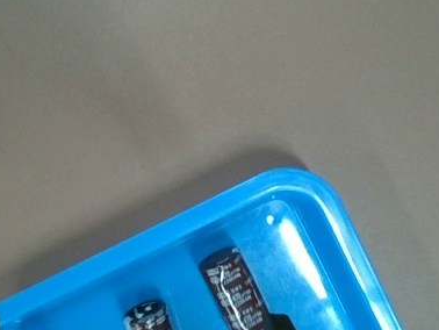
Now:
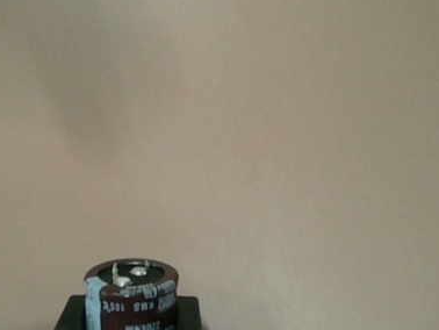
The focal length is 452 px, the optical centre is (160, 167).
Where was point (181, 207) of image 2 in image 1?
[241, 33]
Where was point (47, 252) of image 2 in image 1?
[115, 116]
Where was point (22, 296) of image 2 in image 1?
[101, 169]
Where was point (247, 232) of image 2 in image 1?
[317, 43]
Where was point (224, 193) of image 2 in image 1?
[283, 7]
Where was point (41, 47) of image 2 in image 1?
out of view
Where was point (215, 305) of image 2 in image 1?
[301, 130]
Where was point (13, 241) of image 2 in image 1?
[79, 113]
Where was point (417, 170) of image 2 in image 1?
out of view
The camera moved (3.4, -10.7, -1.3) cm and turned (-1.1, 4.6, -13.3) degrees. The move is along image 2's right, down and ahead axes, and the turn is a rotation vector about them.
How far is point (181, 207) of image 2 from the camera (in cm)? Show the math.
Match in image 1: (241, 33)
Lens distortion: small
Without the rotation = (241, 33) rotated by (1.1, -4.6, 13.3) degrees = (234, 43)
Parallax in y = 43 - 207 = -164 px
Pixels from centre = 43 - 167 = -124 px
Depth = (focal length * move down - pixels from centre * move ahead) / parallax = (452 * (-10.7) - (-124) * (-1.3)) / (-164) = (-4836.4 - 161.2) / (-164) = -4997.6 / (-164) = 30.5 cm
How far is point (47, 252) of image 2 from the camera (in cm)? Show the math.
Match in image 1: (115, 116)
Lens distortion: small
Without the rotation = (115, 116) rotated by (1.1, -4.6, 13.3) degrees = (92, 93)
Parallax in y = 93 - 252 = -159 px
Pixels from centre = 93 - 167 = -74 px
Depth = (focal length * move down - pixels from centre * move ahead) / parallax = (452 * (-10.7) - (-74) * (-1.3)) / (-159) = (-4836.4 - 96.2) / (-159) = -4932.6 / (-159) = 31.0 cm
